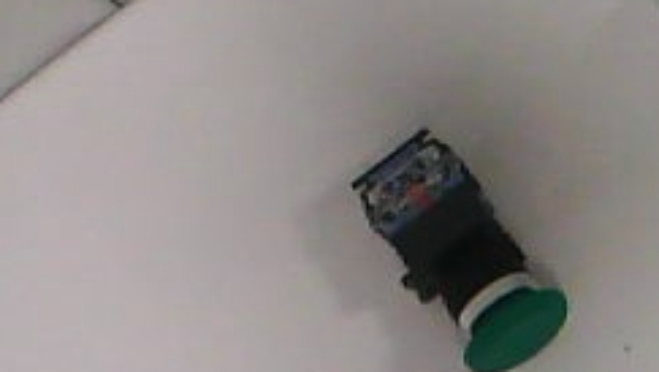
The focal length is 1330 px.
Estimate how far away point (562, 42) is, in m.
0.460
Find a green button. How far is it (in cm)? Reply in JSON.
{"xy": [524, 321], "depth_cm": 40.5}
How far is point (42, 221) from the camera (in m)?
0.478
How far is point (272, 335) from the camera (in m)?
0.446
